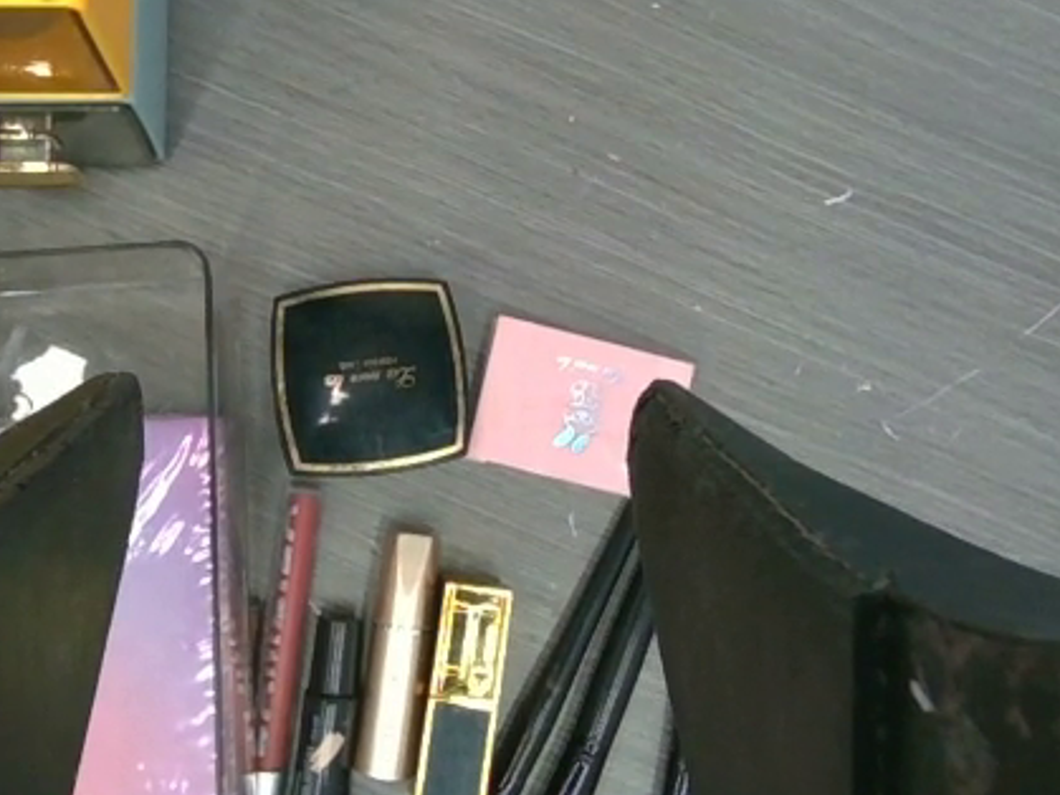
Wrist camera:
### Suppose the black compact gets nudged to the right in the picture; would it end up more centred?
[A] no
[B] yes
B

### Suppose the picture is shown in a mirror. Does the black compact then appear on the left?
[A] yes
[B] no
B

